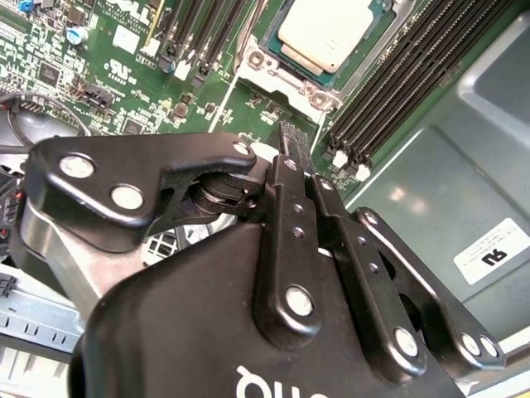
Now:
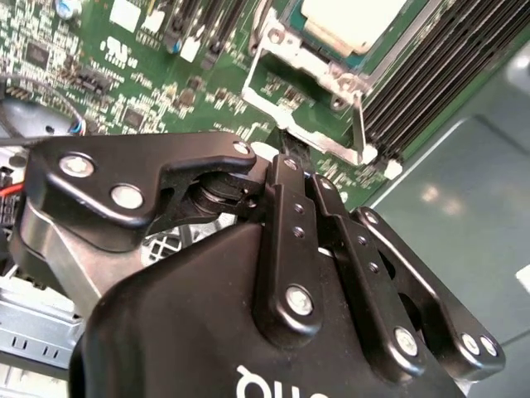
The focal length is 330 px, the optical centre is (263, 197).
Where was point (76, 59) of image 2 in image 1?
[83, 77]
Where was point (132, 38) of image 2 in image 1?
[132, 59]
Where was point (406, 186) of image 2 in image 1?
[376, 187]
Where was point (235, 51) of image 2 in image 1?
[222, 71]
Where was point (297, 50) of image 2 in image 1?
[276, 70]
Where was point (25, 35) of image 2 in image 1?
[38, 57]
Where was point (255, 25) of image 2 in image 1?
[238, 49]
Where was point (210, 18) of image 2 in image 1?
[199, 44]
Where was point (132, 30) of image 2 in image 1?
[132, 52]
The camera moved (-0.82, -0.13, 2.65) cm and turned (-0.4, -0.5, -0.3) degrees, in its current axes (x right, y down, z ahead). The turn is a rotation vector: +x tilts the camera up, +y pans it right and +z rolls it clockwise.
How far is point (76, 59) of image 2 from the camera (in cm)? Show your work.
Same point in image 1: (83, 77)
Lens distortion: small
Without the rotation = (83, 77) rotated by (0.4, 0.5, 0.3) degrees = (87, 74)
Disparity in y = 74 − 59 = 15 px
Pixels from centre = 74 − 197 = -123 px
Depth = (focal length × move down − pixels from centre × move ahead) / disparity = (330 × (-0.13) − (-123) × 2.65) / 15 = (-42.9 − (-325.95)) / 15 = 283.05 / 15 = 18.9 cm
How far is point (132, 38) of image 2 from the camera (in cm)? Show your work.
Same point in image 1: (132, 59)
Lens distortion: small
Without the rotation = (132, 59) rotated by (0.4, 0.5, 0.3) degrees = (136, 56)
Disparity in y = 56 − 38 = 18 px
Pixels from centre = 56 − 197 = -141 px
Depth = (focal length × move down − pixels from centre × move ahead) / disparity = (330 × (-0.13) − (-141) × 2.65) / 18 = (-42.9 − (-373.65)) / 18 = 330.75 / 18 = 18.4 cm
